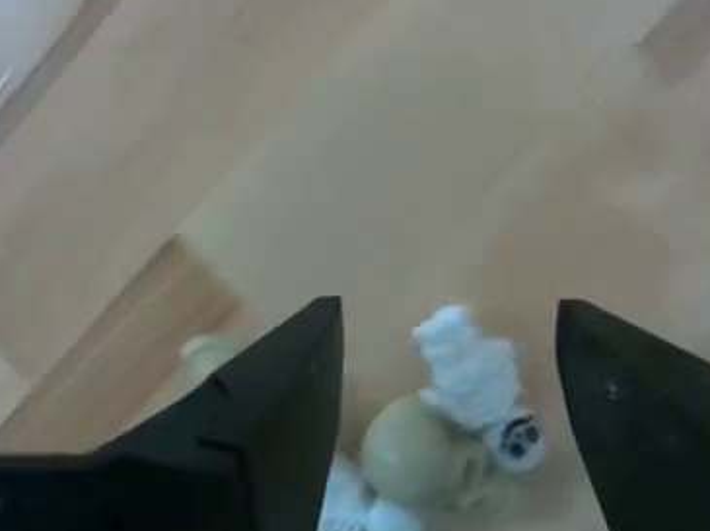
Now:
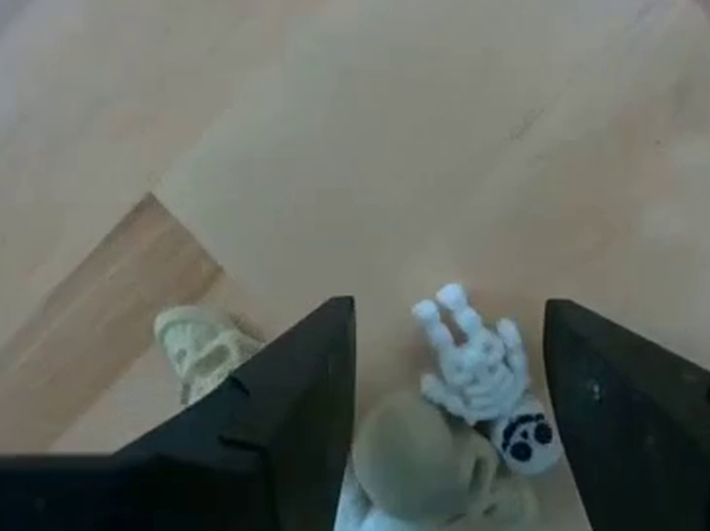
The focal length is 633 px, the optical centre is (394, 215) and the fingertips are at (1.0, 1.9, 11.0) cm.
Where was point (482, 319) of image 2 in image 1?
[479, 336]
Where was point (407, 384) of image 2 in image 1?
[408, 394]
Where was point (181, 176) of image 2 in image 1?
[202, 219]
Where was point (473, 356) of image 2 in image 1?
[471, 369]
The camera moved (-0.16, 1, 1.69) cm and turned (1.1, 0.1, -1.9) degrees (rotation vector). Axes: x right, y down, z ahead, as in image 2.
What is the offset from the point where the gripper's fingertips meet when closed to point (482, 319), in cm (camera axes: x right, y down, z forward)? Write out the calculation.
In image 1: (479, 336)
Lens distortion: small
With the camera's turn undone = (479, 336) rotated by (-1.1, -0.1, 1.9) degrees = (474, 351)
Disparity in y = 351 - 319 = 32 px
Pixels from centre = 351 - 215 = 136 px
Depth = (focal length * move down - pixels from centre * move ahead) / disparity = (633 * 1 - 136 * 1.69) / 32 = (633 - 229.84) / 32 = 403.16 / 32 = 12.6 cm
Right of the camera = (x - centre x) * depth / focal length = (482 - 394) * 12.6 / 633 = 1.8 cm
Down from the camera = (y - centre y) * depth / focal length = (319 - 215) * 12.6 / 633 = 2.1 cm
From the fingertips = (right, down, depth) - fingertips = (1.8, 2.1, 12.6) - (1.0, 1.9, 11.0) = (0.8, 0.2, 1.6) cm
Between the fingers? maybe
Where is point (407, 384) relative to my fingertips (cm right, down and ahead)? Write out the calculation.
In image 1: (408, 394)
Lens distortion: small
With the camera's turn undone = (408, 394) rotated by (-1.1, -0.1, 1.9) degrees = (401, 408)
Disparity in y = 408 - 384 = 24 px
Pixels from centre = 408 - 215 = 193 px
Depth = (focal length * move down - pixels from centre * move ahead) / disparity = (633 * 1 - 193 * 1.69) / 24 = (633 - 326.17) / 24 = 306.83 / 24 = 12.8 cm
Right of the camera = (x - centre x) * depth / focal length = (407 - 394) * 12.8 / 633 = 0.3 cm
Down from the camera = (y - centre y) * depth / focal length = (384 - 215) * 12.8 / 633 = 3.4 cm
From the fingertips = (right, down, depth) - fingertips = (0.3, 3.4, 12.8) - (1.0, 1.9, 11.0) = (-0.7, 1.5, 1.8) cm
Between the fingers? no
